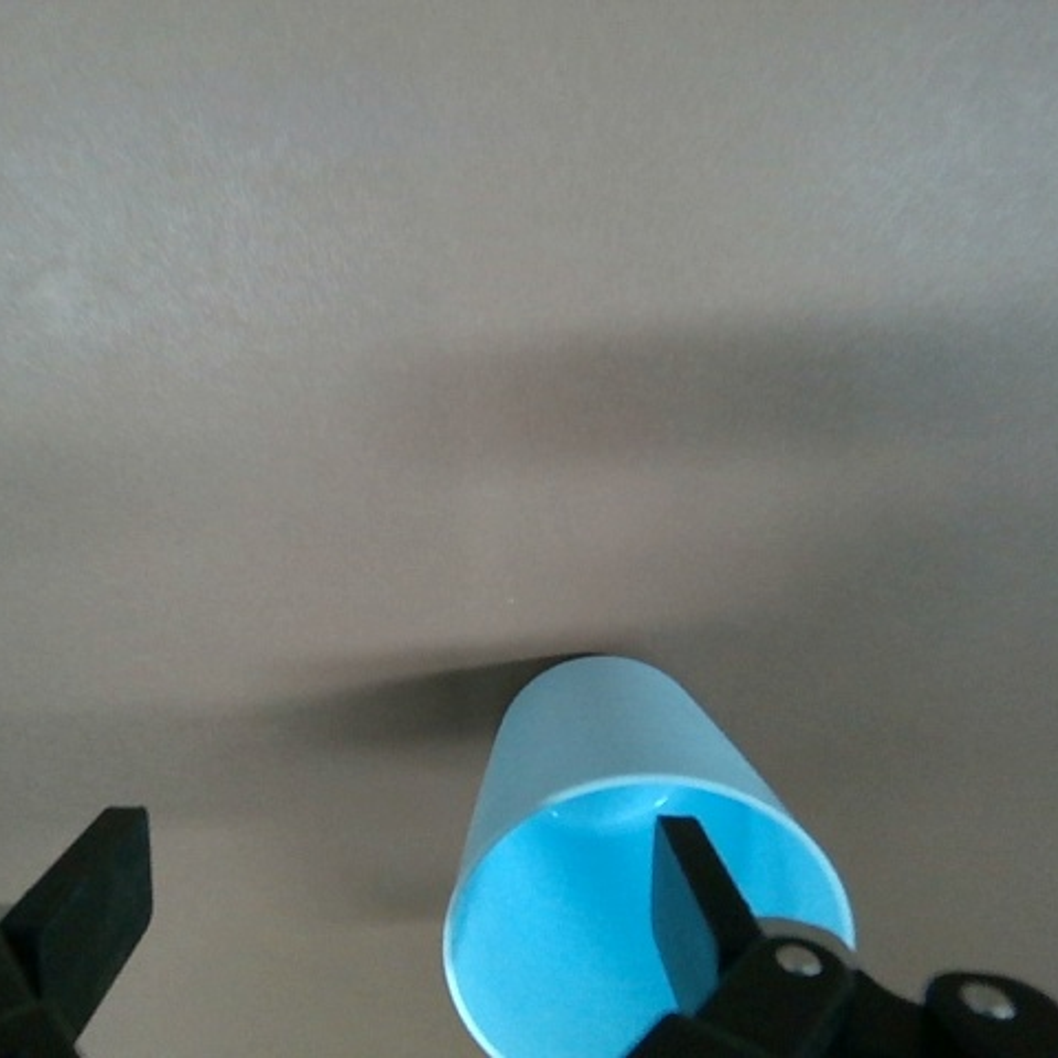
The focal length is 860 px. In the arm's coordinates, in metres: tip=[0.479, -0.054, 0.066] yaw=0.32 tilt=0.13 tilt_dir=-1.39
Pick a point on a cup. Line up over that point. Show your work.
Cup: pixel (605, 748)
Where the gripper would land: (424, 701)
Error right in the picture: about 0.040 m
Error up in the picture: about 0.018 m (measured in the arm's xy plane; from this camera angle, the point appears below the landing spot)
Picture right, in the arm's axes = (cos(yaw), sin(yaw)) = (cos(0.32), sin(0.32)) = (0.949, 0.315)
Picture up, in the arm's axes = (-sin(yaw), cos(yaw)) = (-0.315, 0.949)
Move = error right * picture right + error up * picture up = 0.040 * (0.949, 0.315) + 0.018 * (-0.315, 0.949) = (0.032, 0.030) m
Goal = tip + move = (0.479, -0.054) + (0.032, 0.030) = (0.511, -0.024) m
Length of the move = sqrt(0.032^2 + 0.030^2) = 0.044 m
Already lined up (within 0.02 m)? 0.044 >= 0.02, so no
